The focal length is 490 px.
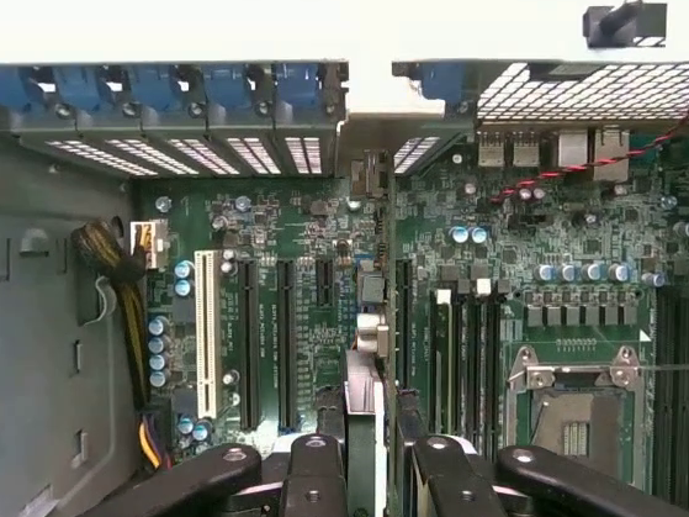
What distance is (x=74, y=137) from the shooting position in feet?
0.509

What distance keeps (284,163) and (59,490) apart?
0.524 ft

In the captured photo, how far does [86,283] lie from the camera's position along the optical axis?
0.685ft

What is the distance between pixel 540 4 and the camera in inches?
4.27

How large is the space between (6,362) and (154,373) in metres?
0.098

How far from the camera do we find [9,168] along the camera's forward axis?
15.7 cm

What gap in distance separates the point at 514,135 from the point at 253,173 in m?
0.131

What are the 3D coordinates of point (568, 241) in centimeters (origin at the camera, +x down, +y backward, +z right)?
(-0.9, -26.1, 12.0)

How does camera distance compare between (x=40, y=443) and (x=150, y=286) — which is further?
(x=150, y=286)

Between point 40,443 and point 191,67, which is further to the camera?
point 40,443

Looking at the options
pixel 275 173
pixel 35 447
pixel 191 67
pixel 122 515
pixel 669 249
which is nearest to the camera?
pixel 122 515

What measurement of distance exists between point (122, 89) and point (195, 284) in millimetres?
120

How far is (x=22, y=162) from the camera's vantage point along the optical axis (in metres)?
0.164

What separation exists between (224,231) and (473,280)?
0.435 ft

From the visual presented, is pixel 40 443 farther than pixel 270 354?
No

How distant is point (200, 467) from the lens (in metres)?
0.095

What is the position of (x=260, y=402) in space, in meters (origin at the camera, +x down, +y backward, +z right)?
(0.077, -0.256, -0.044)

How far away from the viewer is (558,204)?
26.0 centimetres

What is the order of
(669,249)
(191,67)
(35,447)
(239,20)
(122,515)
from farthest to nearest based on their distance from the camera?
(669,249) > (35,447) > (191,67) > (239,20) > (122,515)

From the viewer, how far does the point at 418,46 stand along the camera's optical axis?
0.353 ft

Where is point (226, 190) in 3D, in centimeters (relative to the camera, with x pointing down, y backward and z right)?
(-3.6, -25.5, -6.2)

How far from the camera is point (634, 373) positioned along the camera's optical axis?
260 mm

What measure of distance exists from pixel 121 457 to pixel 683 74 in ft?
0.935
